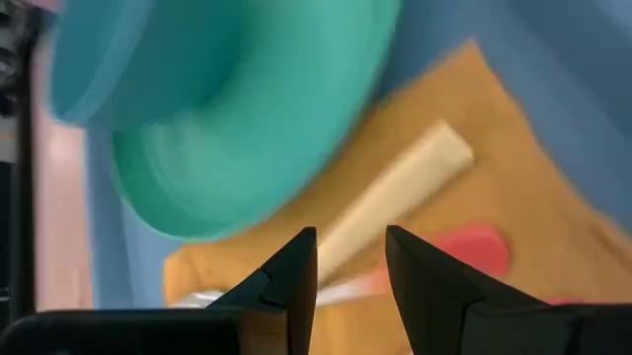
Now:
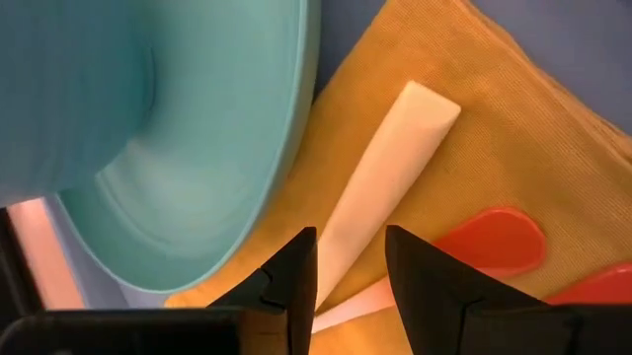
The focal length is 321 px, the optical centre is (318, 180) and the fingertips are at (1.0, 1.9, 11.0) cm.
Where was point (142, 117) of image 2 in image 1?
[205, 97]
